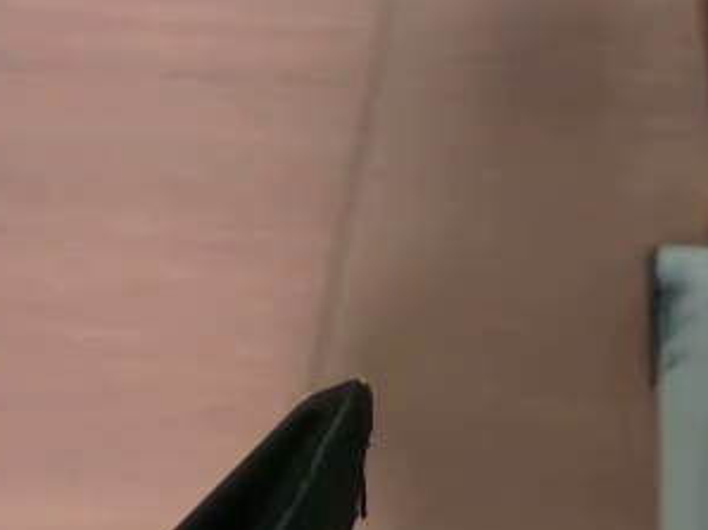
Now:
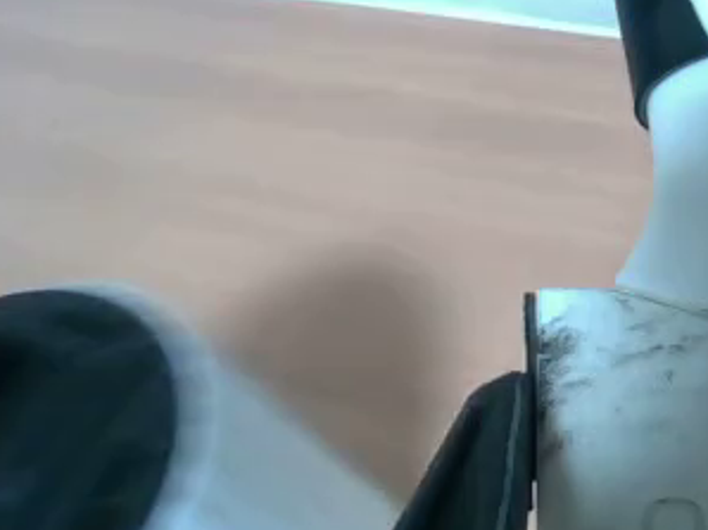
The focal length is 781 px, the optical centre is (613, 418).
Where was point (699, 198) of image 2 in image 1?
moved
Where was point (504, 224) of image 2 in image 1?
out of view
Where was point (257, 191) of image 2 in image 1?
out of view
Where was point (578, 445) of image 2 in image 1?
moved
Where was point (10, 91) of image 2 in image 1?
out of view
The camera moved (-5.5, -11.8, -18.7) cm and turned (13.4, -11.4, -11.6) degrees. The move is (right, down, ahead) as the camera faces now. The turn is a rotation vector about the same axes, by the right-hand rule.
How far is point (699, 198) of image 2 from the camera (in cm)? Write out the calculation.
Same point in image 1: it moved, so can't triangulate
Estimated depth: about 13.0 cm
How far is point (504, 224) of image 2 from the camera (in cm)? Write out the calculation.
Same point in image 1: out of view, so can't triangulate
Estimated depth: about 57.4 cm
